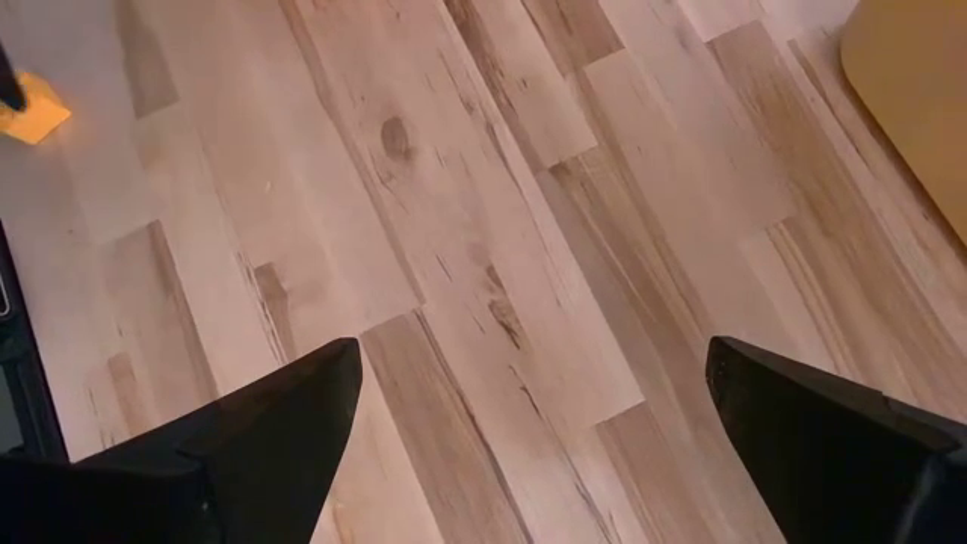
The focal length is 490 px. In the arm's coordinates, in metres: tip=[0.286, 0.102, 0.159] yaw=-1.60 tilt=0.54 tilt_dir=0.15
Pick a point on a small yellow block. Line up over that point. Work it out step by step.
Small yellow block: pixel (27, 126)
Where the gripper would land: (543, 357)
Error right in the picture ≈ -0.322 m
Error up in the picture ≈ 0.143 m
Picture right, in the arm's axes = (cos(yaw), sin(yaw)) = (cos(-1.60), sin(-1.60)) = (-0.029, -1.000)
Picture up, in the arm's axes = (-sin(yaw), cos(yaw)) = (1.000, -0.029)
Move = error right × picture right + error up × picture up = -0.322 × (-0.029, -1.000) + 0.143 × (1.000, -0.029) = (0.152, 0.318) m
New position = tip + move = (0.286, 0.102) + (0.152, 0.318) = (0.438, 0.420) m
Length of the move = √(0.152² + 0.318²) = 0.352 m
Lined up already (within 0.02 m)? 0.352 ≥ 0.02, so no
